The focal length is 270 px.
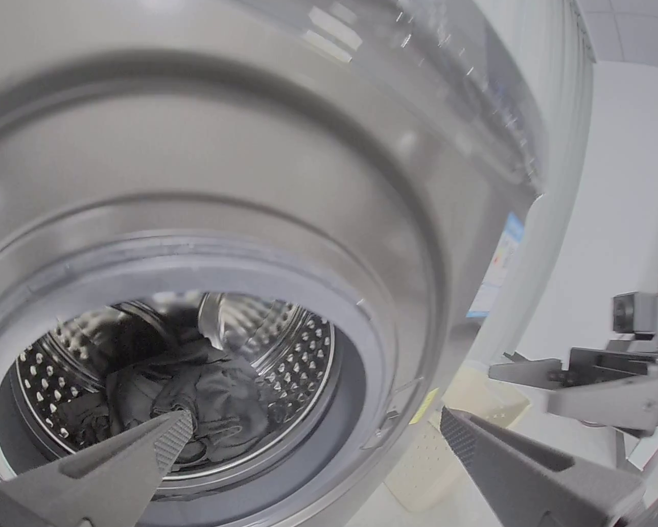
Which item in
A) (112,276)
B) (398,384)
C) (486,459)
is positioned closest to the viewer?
(486,459)

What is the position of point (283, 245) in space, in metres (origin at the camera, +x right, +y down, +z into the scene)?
(-0.022, -0.009, 0.125)

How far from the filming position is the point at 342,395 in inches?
9.66

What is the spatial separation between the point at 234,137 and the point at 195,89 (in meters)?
0.023

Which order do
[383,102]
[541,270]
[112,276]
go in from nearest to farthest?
1. [112,276]
2. [383,102]
3. [541,270]

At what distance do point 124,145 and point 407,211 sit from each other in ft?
0.468

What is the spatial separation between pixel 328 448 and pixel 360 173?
0.268 meters

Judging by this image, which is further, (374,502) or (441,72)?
(374,502)

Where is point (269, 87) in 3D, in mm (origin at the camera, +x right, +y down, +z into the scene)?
(-21, -68, 90)

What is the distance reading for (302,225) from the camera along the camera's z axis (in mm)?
127

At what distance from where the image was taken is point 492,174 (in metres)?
0.181

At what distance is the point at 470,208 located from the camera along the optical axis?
0.181 m

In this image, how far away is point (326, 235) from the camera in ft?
0.446

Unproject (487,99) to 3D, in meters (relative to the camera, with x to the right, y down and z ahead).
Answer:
(0.102, -0.105, 0.141)

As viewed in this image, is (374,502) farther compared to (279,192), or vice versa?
(374,502)

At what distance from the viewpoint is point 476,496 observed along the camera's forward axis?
24.07 inches

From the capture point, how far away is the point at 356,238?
0.146 meters

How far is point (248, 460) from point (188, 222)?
32.2 centimetres

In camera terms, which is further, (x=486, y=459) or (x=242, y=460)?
(x=242, y=460)

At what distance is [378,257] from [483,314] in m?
0.188

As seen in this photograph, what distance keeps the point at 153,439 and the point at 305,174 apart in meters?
0.118

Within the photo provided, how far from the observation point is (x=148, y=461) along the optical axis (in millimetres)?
59

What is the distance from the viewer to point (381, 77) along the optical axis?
0.348 feet
